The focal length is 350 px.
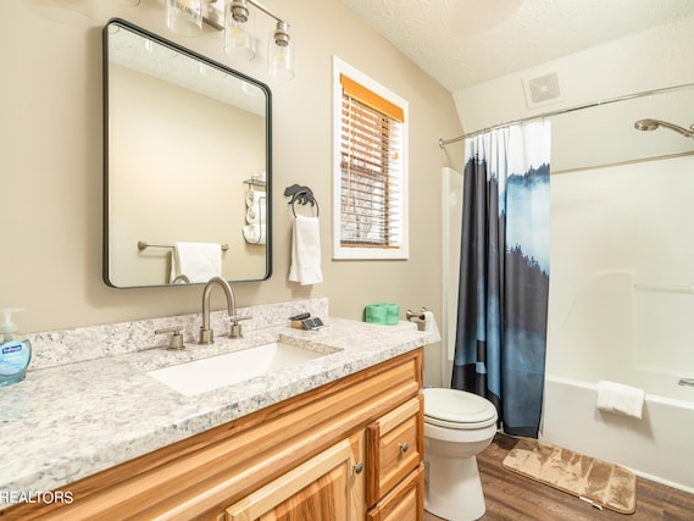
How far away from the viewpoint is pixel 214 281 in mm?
1113

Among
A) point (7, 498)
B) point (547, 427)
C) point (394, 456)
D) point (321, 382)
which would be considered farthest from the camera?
point (547, 427)

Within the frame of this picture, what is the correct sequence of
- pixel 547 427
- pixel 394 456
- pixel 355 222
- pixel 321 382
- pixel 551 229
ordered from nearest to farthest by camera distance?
pixel 321 382 < pixel 394 456 < pixel 355 222 < pixel 547 427 < pixel 551 229

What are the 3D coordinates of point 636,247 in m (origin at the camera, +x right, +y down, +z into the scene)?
(2.11, -0.10, 2.49)

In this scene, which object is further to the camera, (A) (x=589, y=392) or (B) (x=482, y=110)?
(B) (x=482, y=110)

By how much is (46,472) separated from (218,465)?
27 centimetres

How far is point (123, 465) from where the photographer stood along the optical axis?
1.74 feet

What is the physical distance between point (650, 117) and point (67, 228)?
9.95 ft

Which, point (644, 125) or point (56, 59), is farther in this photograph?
point (644, 125)

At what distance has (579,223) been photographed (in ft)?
8.92

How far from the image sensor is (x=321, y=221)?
5.30 feet

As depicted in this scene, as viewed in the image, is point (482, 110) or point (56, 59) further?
point (482, 110)

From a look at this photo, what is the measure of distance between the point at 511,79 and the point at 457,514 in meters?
2.54

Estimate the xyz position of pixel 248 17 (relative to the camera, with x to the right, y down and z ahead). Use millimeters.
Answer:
(-347, -855, 1233)

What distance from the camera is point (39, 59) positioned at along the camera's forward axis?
2.89ft

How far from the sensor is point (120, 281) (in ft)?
3.26

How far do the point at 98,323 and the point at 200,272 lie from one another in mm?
313

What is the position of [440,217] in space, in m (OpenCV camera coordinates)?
(0.68, -0.31, 2.51)

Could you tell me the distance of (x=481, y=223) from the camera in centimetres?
224

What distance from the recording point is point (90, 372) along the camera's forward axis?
2.70ft

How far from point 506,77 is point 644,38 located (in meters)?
0.71

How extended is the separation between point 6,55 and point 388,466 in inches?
57.6

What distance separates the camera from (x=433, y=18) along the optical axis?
181 centimetres
